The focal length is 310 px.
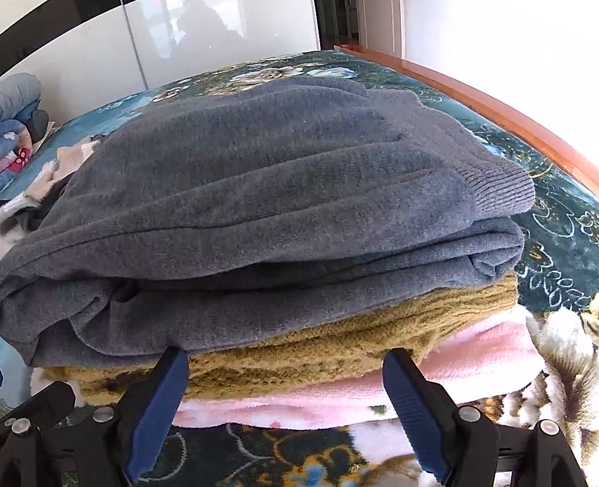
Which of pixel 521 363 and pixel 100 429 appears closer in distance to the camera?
pixel 100 429

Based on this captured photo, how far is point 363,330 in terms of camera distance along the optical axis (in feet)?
0.421

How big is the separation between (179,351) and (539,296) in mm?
298

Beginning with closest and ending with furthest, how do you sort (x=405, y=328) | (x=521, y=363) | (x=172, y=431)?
(x=405, y=328)
(x=521, y=363)
(x=172, y=431)

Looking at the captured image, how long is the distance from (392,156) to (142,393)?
0.125 m

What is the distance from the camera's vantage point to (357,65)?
969 millimetres

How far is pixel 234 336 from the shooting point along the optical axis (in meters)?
0.108

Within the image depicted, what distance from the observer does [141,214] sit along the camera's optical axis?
104 millimetres

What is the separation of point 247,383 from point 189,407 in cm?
5.8

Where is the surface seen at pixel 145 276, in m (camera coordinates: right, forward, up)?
(-0.059, 0.107, -0.012)

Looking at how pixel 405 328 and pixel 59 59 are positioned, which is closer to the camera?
pixel 405 328

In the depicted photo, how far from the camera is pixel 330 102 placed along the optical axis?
0.566 ft

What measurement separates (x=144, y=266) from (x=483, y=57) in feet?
7.442

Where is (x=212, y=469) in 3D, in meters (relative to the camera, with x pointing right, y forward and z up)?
(-0.058, 0.164, -0.153)

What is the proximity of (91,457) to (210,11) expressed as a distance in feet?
6.173

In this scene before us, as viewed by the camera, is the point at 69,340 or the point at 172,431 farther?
the point at 172,431

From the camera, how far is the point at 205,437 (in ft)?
0.596

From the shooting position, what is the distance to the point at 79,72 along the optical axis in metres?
1.246

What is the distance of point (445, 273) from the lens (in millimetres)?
118

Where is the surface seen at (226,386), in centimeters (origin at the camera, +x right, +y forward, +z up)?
(-3.9, 14.9, -7.6)

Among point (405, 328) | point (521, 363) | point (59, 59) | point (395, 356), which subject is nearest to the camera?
point (395, 356)

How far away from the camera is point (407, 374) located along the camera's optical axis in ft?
0.290

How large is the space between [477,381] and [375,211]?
0.420 feet
